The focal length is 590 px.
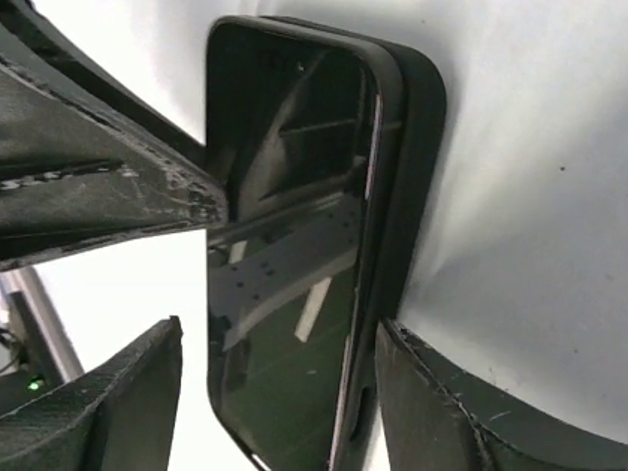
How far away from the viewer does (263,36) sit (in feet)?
0.506

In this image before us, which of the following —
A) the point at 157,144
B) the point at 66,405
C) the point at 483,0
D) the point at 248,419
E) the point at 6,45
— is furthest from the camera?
the point at 248,419

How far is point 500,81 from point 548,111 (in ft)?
0.041

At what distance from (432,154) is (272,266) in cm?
6.1

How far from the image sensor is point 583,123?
11.3 cm

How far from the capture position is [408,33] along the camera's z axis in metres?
0.140

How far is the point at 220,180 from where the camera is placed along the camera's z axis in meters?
0.188

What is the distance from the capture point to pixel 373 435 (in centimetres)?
17.3

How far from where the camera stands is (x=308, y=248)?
15.9cm

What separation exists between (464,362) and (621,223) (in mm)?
51

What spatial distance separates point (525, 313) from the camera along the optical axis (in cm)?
12.8

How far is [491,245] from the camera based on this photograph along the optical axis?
0.132 metres

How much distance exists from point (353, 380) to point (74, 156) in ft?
0.327

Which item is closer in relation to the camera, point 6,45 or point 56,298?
point 6,45

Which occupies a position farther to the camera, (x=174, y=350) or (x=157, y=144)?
(x=157, y=144)

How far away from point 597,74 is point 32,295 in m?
0.451

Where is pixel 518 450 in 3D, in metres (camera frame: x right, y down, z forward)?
(0.023, 0.025, 0.067)

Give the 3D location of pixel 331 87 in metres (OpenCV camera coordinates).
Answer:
(0.004, -0.034, 0.138)

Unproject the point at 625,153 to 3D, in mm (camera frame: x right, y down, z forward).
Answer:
(56, -15, 108)

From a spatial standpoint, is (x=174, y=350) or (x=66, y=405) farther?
(x=174, y=350)

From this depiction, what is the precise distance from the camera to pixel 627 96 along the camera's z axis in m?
0.106

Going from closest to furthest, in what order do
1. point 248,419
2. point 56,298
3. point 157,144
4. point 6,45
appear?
point 6,45, point 157,144, point 248,419, point 56,298

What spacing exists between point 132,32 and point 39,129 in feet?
0.357
